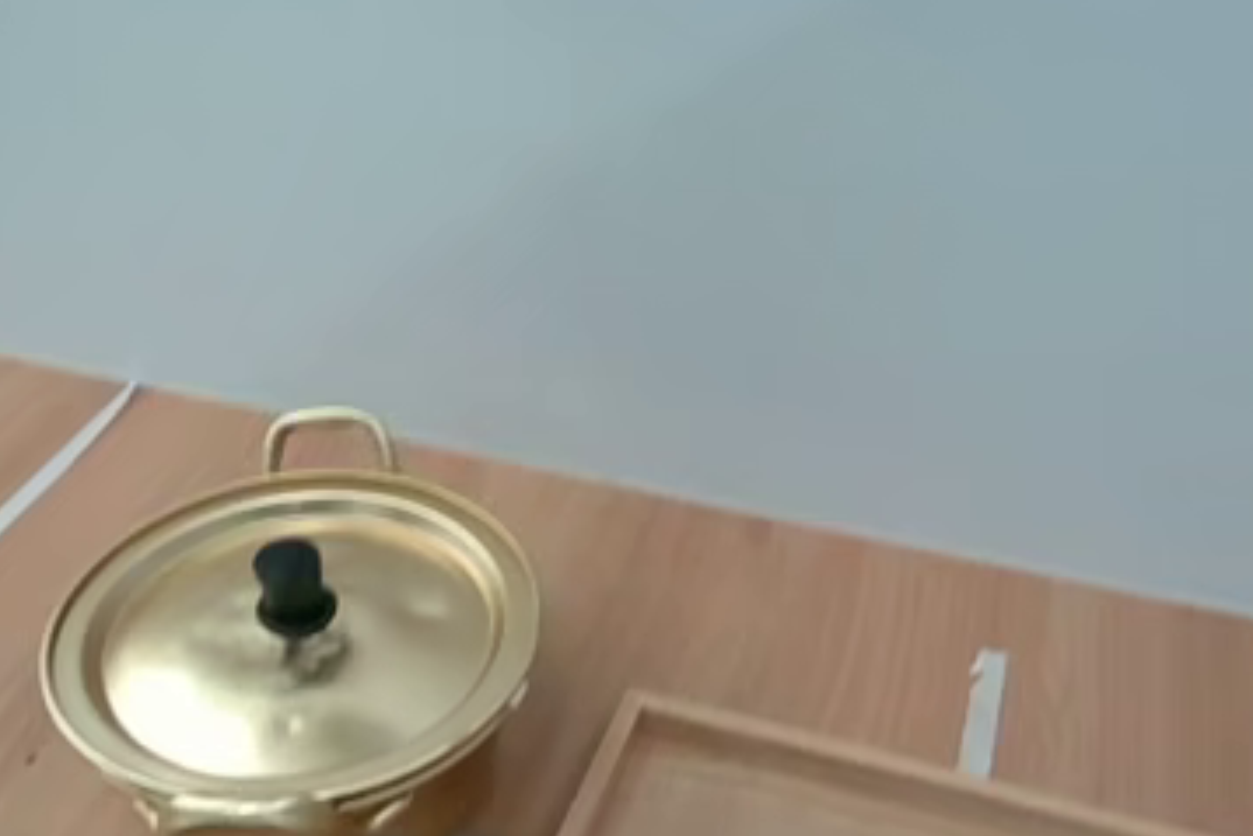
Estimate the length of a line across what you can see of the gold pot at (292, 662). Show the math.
Physical size ≈ 13.7 cm
Edge pixels: (173, 515), (463, 819)
Size in the image = √((463 − 173)² + (819 − 515)²) = 420 px
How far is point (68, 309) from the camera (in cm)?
67.3
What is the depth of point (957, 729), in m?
0.469
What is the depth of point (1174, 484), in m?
0.533
